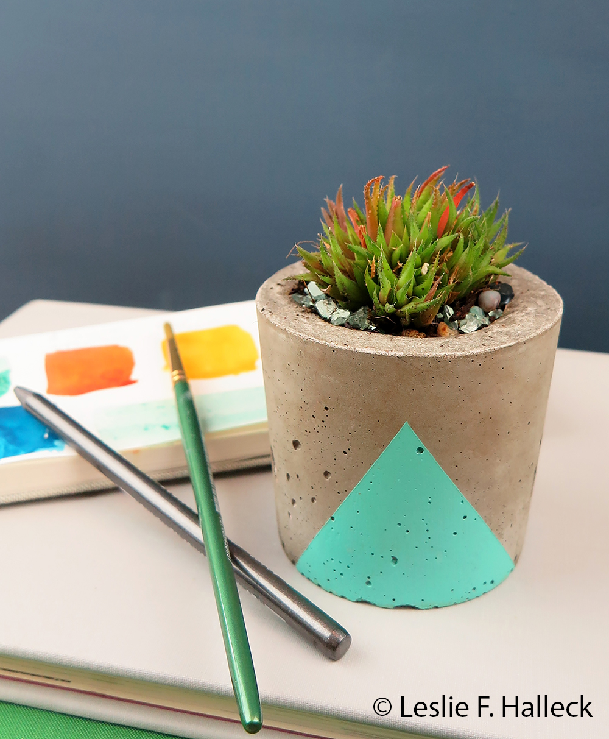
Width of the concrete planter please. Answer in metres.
0.083 metres

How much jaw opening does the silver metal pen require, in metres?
0.009 metres

